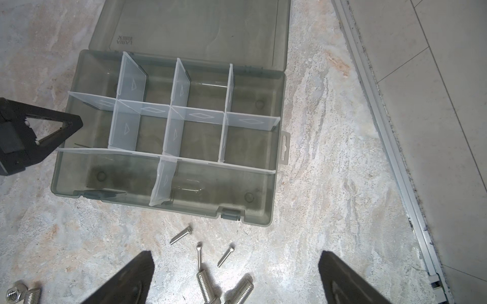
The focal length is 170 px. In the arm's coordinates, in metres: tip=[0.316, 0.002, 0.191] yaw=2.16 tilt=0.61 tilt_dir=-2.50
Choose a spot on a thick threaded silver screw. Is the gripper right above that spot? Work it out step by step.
Thick threaded silver screw: pixel (246, 288)
Where the gripper would land: (236, 216)
Error right in the picture ≈ 0.013 m
Error up in the picture ≈ -0.098 m
Picture right, in the arm's axes = (cos(yaw), sin(yaw)) = (cos(2.16), sin(2.16)) = (-0.556, 0.831)
Picture up, in the arm's axes = (-sin(yaw), cos(yaw)) = (-0.831, -0.556)
Move = error right · picture right + error up · picture up = 0.013 · (-0.556, 0.831) + (-0.098) · (-0.831, -0.556) = (0.074, 0.065) m
New position = tip + move = (0.316, 0.002) + (0.074, 0.065) = (0.390, 0.067) m
Length of the move = √(0.074² + 0.065²) = 0.098 m
Lined up (within 0.02 m)? 0.098 ≥ 0.02, so no
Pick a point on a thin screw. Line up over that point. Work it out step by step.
Thin screw: pixel (188, 231)
Where the gripper would land: (236, 216)
Error right in the picture ≈ -0.074 m
Error up in the picture ≈ -0.022 m
Picture right, in the arm's axes = (cos(yaw), sin(yaw)) = (cos(2.16), sin(2.16)) = (-0.556, 0.831)
Picture up, in the arm's axes = (-sin(yaw), cos(yaw)) = (-0.831, -0.556)
Move = error right · picture right + error up · picture up = -0.074 · (-0.556, 0.831) + (-0.022) · (-0.831, -0.556) = (0.059, -0.049) m
New position = tip + move = (0.316, 0.002) + (0.059, -0.049) = (0.375, -0.047) m
Length of the move = √(0.059² + (-0.049)²) = 0.077 m
Lined up to begin with (within 0.02 m)? 0.077 ≥ 0.02, so no
